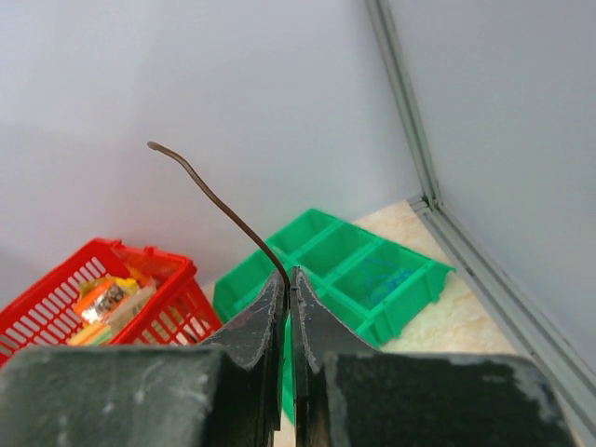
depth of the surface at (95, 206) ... 829 mm
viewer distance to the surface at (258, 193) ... 846 mm
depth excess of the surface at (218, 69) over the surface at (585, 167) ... 371 mm
